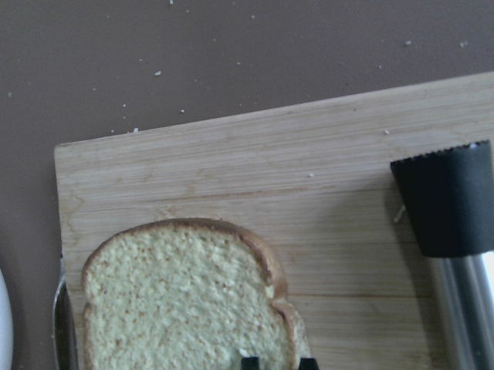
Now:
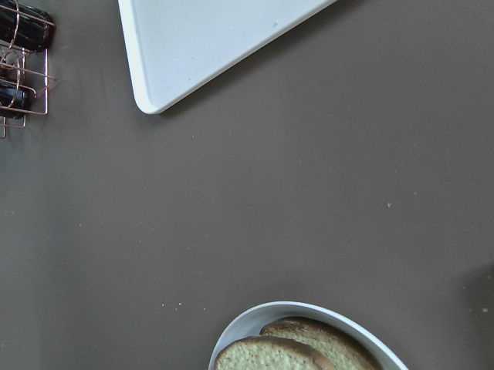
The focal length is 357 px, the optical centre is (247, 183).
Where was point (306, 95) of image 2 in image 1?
out of view
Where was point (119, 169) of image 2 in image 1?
out of view
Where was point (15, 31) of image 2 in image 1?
out of view
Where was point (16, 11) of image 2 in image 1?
out of view
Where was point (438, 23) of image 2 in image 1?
out of view
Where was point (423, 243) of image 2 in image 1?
[30, 134]
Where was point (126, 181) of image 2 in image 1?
out of view
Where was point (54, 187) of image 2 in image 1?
out of view
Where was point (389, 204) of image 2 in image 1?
[11, 93]
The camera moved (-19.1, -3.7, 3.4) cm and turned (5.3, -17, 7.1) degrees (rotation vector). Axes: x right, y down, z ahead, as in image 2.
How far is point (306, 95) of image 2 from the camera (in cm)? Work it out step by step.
In image 1: out of view, so can't triangulate
Depth by eye ≈ 29.8 cm
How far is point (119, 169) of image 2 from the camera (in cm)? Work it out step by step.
In image 1: out of view, so can't triangulate
Depth by eye ≈ 45.7 cm
